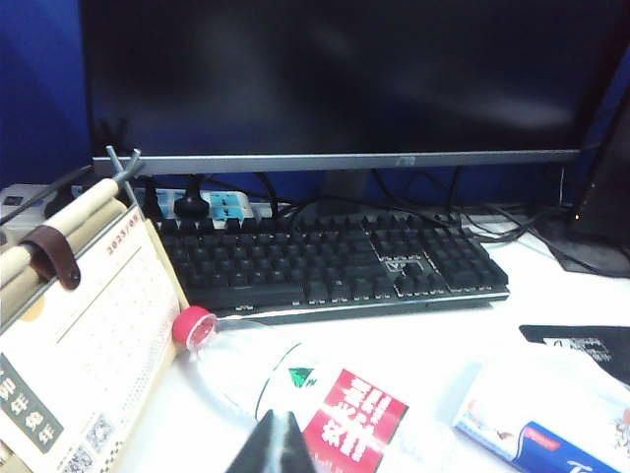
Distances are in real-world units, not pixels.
**Question:** How far is it from the point at (227, 76) over to the point at (267, 181)?
**Answer:** 7.9 inches.

**Question:** am i right that the point at (131, 348) is further from camera than the point at (421, 169)
Write 1 for yes and 0 for no.
**Answer:** 0

**Question:** Taking the point at (106, 453) as the closer one, how much farther is the point at (536, 278)?
**Answer:** 12.4 inches.

**Question:** Quick check: how far is the point at (106, 453) from the point at (507, 76)?
**Answer:** 19.9 inches.

**Question:** Estimate the camera's range to the point at (267, 181).
**Answer:** 21.9 inches.

